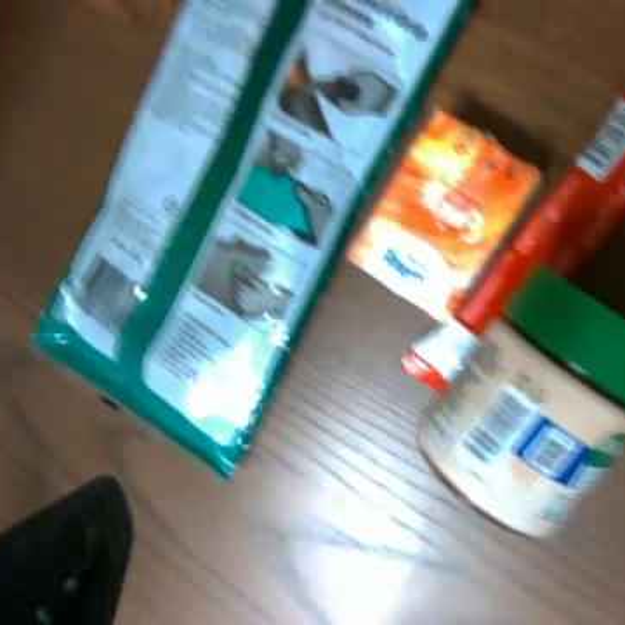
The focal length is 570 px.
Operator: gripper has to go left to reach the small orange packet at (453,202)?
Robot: No
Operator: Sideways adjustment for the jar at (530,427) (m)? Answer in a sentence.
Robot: Lining my fingers up with the jar at (530,427) takes a sideways move of 0.045 meters right.
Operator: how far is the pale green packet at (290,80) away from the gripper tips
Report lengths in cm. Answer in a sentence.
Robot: Distance from the claw tips to the pale green packet at (290,80) is estimated at 21.9 centimeters.
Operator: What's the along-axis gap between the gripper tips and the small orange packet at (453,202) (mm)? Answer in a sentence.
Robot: Looking down the gripper's axis, the fingertips are behind the small orange packet at (453,202) by 157 millimeters.
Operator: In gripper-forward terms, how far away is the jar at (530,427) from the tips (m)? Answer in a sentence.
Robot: Along where the gripper points, the separation between its tips and the jar at (530,427) is 0.084 meters.
